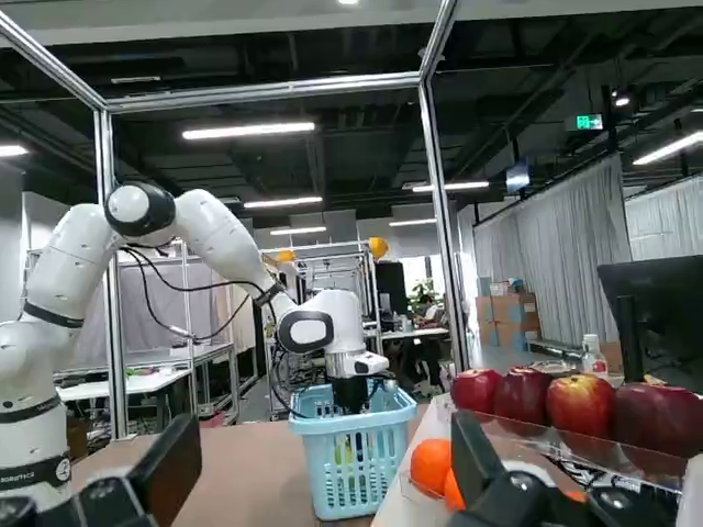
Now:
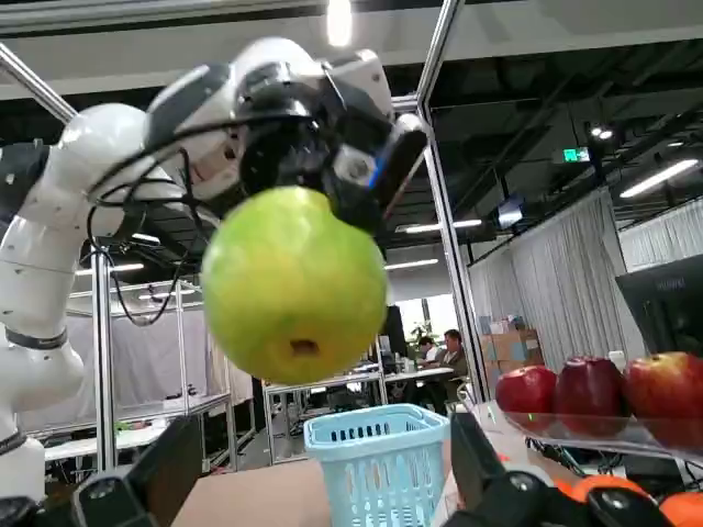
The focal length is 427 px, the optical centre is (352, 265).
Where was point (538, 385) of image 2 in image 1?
[485, 388]
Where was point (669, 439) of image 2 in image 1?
[576, 448]
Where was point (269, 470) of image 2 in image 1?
[264, 426]
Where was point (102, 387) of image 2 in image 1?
[114, 345]
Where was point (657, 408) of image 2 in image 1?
[567, 422]
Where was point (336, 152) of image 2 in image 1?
moved
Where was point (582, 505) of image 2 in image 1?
on the gripper
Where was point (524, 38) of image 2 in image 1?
out of view
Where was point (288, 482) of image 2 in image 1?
[280, 438]
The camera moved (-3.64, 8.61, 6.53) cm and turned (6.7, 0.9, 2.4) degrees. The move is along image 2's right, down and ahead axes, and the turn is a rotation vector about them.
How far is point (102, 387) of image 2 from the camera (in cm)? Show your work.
Same point in image 1: (114, 345)
Lens distortion: small
Without the rotation = (114, 345) rotated by (-6.7, -0.9, -2.4) degrees = (102, 410)
Parallax in y = 410 - 387 = 23 px
Pixels from centre = 410 - 265 = 145 px
Depth = (focal length * move down - pixels from centre * move ahead) / parallax = (427 * 8.61 - 145 * 6.53) / 23 = (3676.47 - 946.85) / 23 = 2729.62 / 23 = 118.7 cm
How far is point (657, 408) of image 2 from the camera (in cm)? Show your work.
Same point in image 1: (567, 422)
Lens distortion: small
Without the rotation = (567, 422) rotated by (-6.7, -0.9, -2.4) degrees = (577, 470)
Parallax in x = 577 - 657 = -80 px
Pixels from centre = 577 - 352 = 225 px
Depth = (focal length * move right - pixels from centre * move ahead) / parallax = (427 * (-3.64) - 225 * 6.53) / (-80) = (-1554.28 - 1469.25) / (-80) = -3023.53 / (-80) = 37.8 cm
